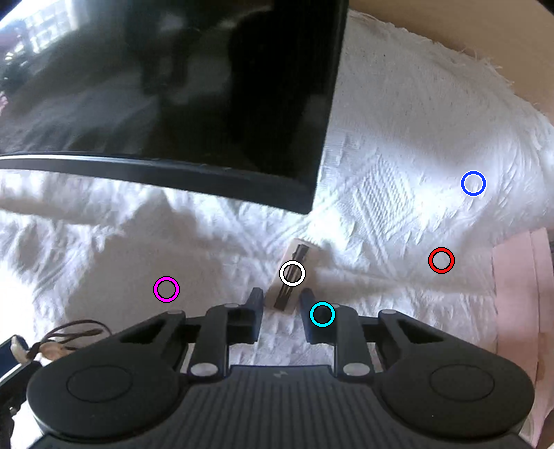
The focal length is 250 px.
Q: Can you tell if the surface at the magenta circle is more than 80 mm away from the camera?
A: yes
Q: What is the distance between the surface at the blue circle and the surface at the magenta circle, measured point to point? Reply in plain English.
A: It comes to 199 mm.
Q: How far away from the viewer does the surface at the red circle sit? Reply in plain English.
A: Looks like 142 mm.
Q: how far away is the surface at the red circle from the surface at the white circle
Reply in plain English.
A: That's roughly 97 mm.
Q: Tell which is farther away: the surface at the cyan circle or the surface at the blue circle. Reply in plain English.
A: The surface at the blue circle is farther.
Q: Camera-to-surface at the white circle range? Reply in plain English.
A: Approximately 143 mm.
